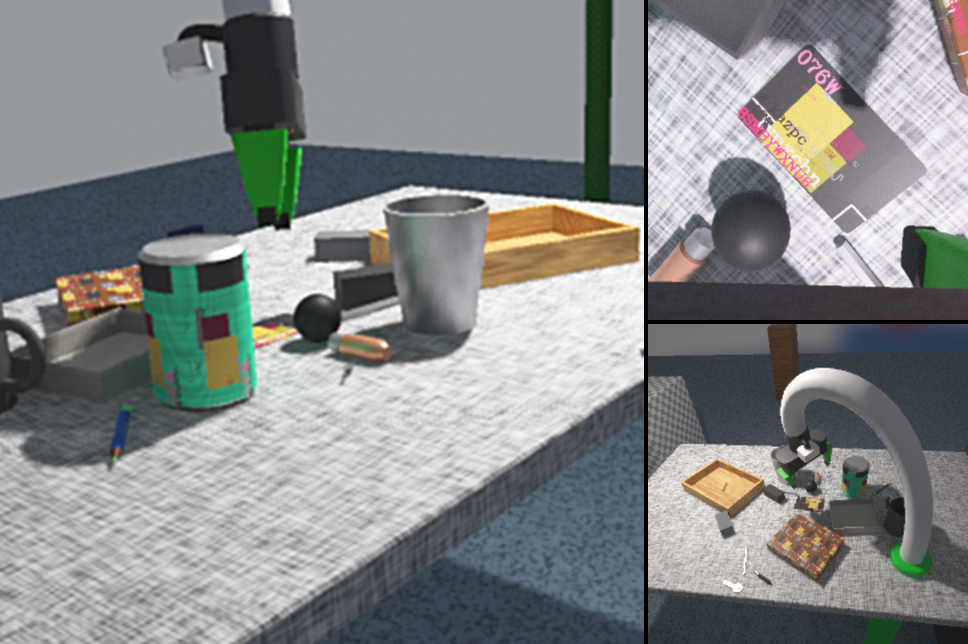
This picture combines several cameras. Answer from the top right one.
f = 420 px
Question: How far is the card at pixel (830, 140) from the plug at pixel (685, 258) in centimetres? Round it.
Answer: I get 10 centimetres.

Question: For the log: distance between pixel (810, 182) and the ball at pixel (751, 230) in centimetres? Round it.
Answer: Approximately 4 centimetres.

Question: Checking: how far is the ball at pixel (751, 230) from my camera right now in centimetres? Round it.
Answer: 19 centimetres, roughly.

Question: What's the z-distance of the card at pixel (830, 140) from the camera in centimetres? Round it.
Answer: It's about 22 centimetres away.

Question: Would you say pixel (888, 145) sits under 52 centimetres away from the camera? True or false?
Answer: true

